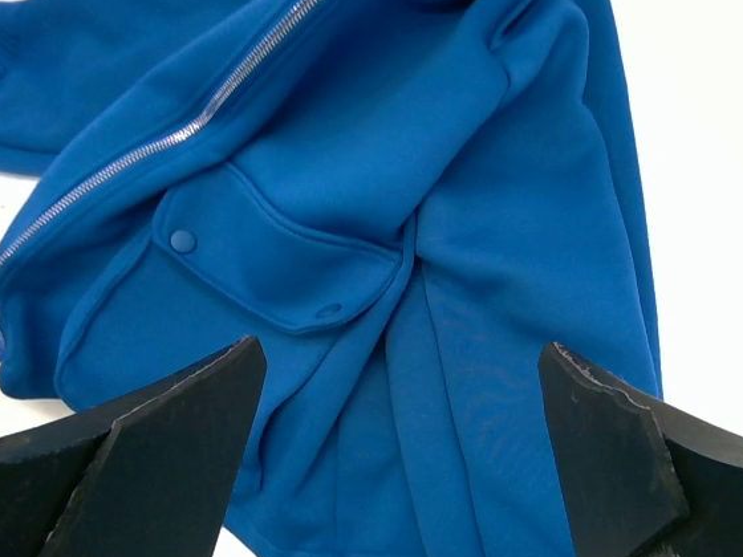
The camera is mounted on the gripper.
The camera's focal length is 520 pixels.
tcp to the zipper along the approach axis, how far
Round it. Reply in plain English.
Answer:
6 inches more.
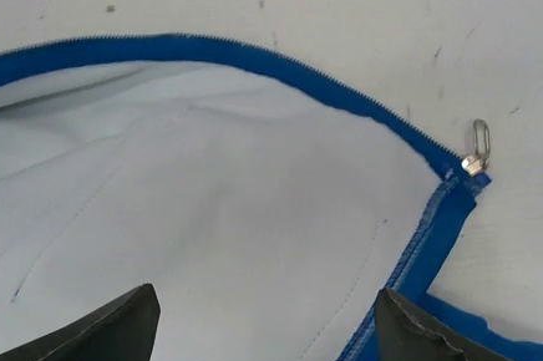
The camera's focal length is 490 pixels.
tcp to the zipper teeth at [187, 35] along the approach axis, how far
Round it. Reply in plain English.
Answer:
9 inches more.
